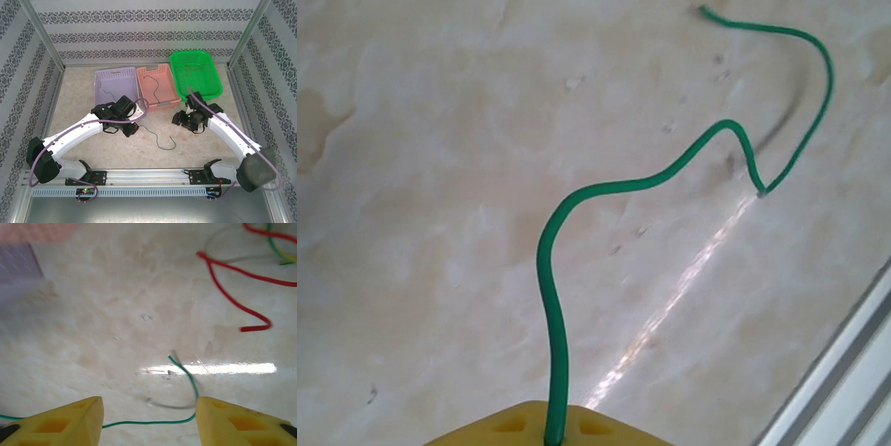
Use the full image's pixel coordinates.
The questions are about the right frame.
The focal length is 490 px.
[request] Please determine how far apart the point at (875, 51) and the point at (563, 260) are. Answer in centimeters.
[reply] 20.8 centimeters or so.
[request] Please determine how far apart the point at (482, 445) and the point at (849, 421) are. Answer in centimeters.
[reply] 26.9 centimeters or so.
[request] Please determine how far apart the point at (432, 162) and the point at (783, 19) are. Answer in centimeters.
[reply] 19.9 centimeters or so.
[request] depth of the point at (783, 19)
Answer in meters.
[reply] About 0.273 meters.
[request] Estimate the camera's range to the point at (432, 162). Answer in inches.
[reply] Maybe 9.0 inches.
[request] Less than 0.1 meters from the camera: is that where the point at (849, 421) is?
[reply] No.
